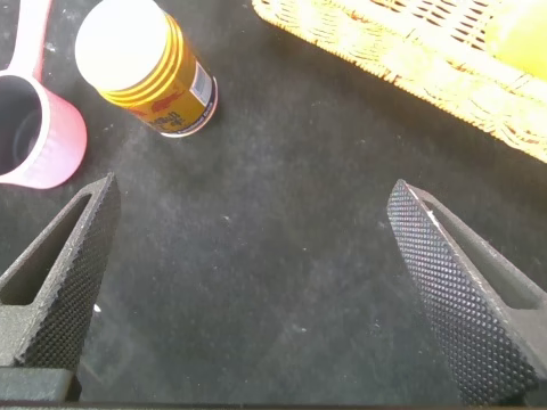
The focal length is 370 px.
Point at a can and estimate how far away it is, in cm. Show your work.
Position in the image: (139, 64)
Endpoints: (112, 103), (182, 33)
Apparent size = sqrt((182 - 112)**2 + (103 - 33)**2) = 99 px
Actual size ~ 6.0 cm
Depth = focal length * actual size / apparent size = 370 * 6.0 / 99 = 22.4 cm
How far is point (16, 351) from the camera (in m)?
0.068
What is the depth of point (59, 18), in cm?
34.3
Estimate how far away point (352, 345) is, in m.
0.245
